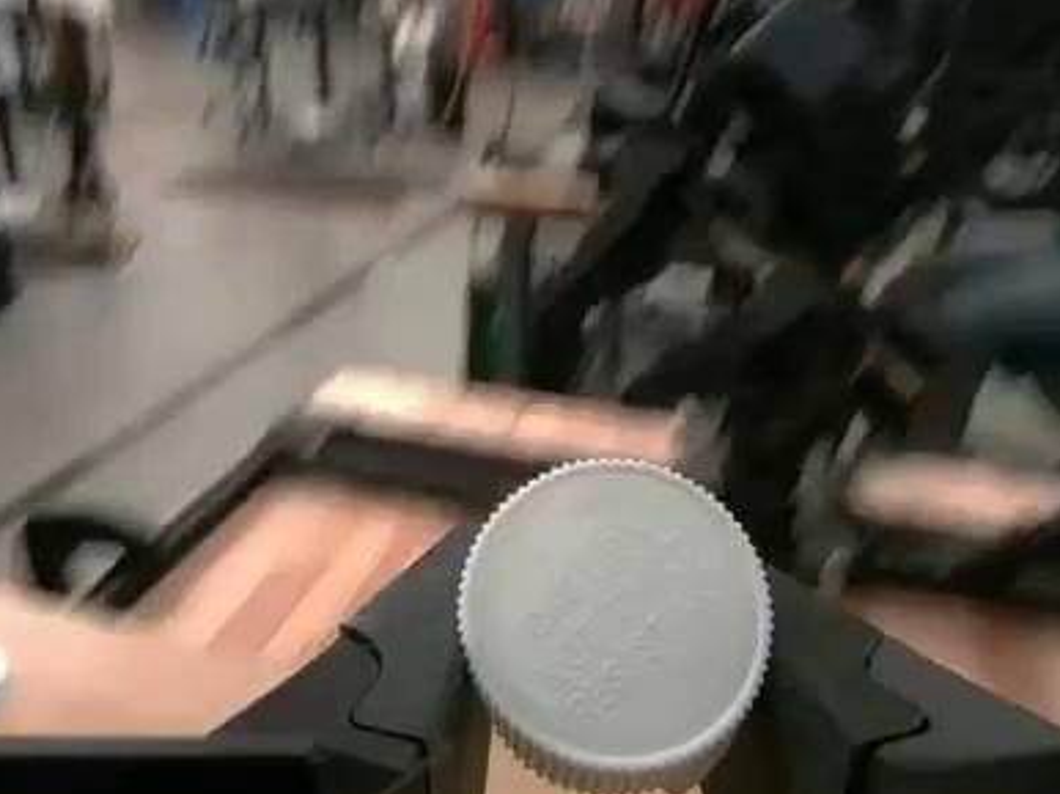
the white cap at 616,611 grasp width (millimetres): 26
